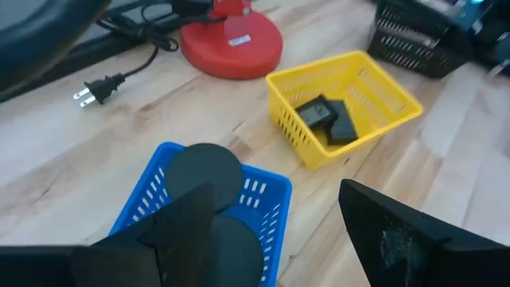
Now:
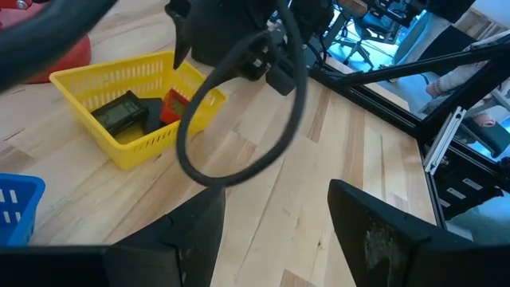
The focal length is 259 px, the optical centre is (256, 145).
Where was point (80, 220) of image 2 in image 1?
[291, 213]
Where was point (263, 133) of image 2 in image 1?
[449, 144]
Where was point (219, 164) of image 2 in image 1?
[405, 176]
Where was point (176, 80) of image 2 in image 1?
[363, 82]
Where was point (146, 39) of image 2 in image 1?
[322, 34]
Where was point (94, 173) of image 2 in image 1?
[296, 170]
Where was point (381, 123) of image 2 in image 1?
out of view
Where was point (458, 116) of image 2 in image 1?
out of view
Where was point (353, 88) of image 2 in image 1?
out of view
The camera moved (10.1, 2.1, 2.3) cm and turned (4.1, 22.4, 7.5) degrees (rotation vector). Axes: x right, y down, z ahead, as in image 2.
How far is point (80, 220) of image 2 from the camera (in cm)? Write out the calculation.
In image 1: (291, 213)
Lens distortion: small
With the camera's turn undone = (291, 213) rotated by (-4.1, -22.4, -7.5) degrees = (198, 236)
Disparity in x = 198 − 80 = 118 px
Pixels from centre = 198 − 256 = -58 px
Depth = (focal length × move right − pixels from centre × move ahead) / disparity = (259 × 10.1 − (-58) × 2.3) / 118 = (2615.9 − (-133.4)) / 118 = 2749.3 / 118 = 23.3 cm
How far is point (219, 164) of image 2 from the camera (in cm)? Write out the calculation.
In image 1: (405, 176)
Lens distortion: small
With the camera's turn undone = (405, 176) rotated by (-4.1, -22.4, -7.5) degrees = (294, 179)
Disparity in x = 294 − 219 = 75 px
Pixels from centre = 294 − 256 = 38 px
Depth = (focal length × move right − pixels from centre × move ahead) / disparity = (259 × 10.1 − 38 × 2.3) / 75 = (2615.9 − 87.4) / 75 = 2528.5 / 75 = 33.7 cm
